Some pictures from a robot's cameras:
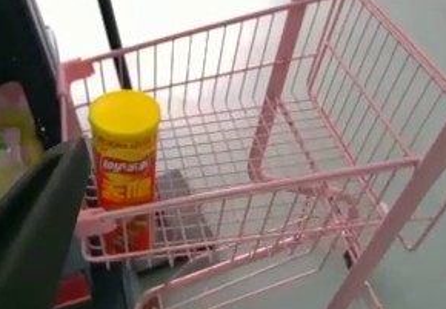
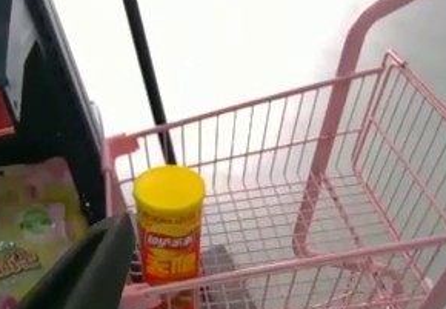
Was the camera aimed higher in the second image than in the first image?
yes
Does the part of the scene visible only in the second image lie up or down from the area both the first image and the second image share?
up
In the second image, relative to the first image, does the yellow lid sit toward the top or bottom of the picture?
bottom
